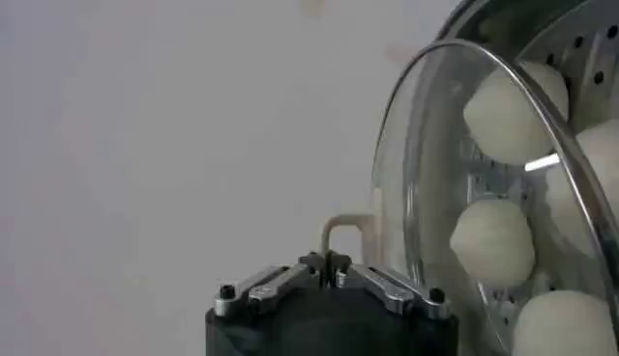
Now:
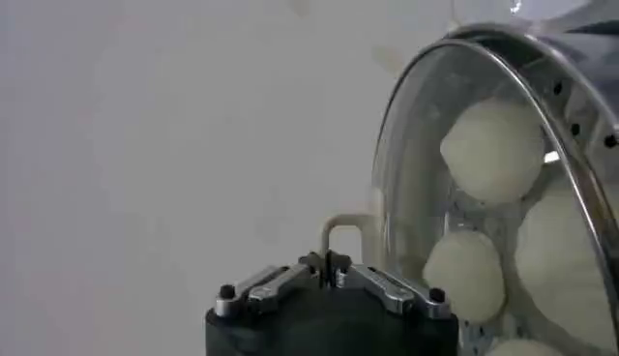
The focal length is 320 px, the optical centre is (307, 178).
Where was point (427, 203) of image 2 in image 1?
[447, 183]
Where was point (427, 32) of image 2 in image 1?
[436, 29]
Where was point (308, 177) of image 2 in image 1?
[324, 172]
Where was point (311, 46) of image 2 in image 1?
[323, 47]
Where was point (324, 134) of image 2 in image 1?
[339, 130]
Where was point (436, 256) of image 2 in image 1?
[462, 229]
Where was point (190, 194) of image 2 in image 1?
[209, 192]
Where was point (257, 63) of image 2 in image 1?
[271, 64]
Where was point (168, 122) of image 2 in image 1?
[187, 123]
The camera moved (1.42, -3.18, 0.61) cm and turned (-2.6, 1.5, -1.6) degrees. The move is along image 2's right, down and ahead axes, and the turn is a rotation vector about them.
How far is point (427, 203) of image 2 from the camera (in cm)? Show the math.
In image 1: (447, 183)
Lens distortion: small
With the camera's turn undone = (447, 183) rotated by (2.6, -1.5, 1.6) degrees = (437, 172)
Shift in y = 172 - 203 = -31 px
Pixels from centre = 172 - 178 = -6 px
Depth = (focal length * move down - pixels from centre * move ahead) / shift = (320 * (-3.18) - (-6) * 0.61) / (-31) = (-1017.6 - (-3.66)) / (-31) = -1013.94 / (-31) = 32.7 cm
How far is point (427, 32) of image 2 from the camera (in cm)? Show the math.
In image 1: (436, 29)
Lens distortion: small
With the camera's turn undone = (436, 29) rotated by (2.6, -1.5, 1.6) degrees = (433, 16)
Shift in y = 16 - 32 = -16 px
Pixels from centre = 16 - 178 = -162 px
Depth = (focal length * move down - pixels from centre * move ahead) / shift = (320 * (-3.18) - (-162) * 0.61) / (-16) = (-1017.6 - (-98.82)) / (-16) = -918.78 / (-16) = 57.4 cm
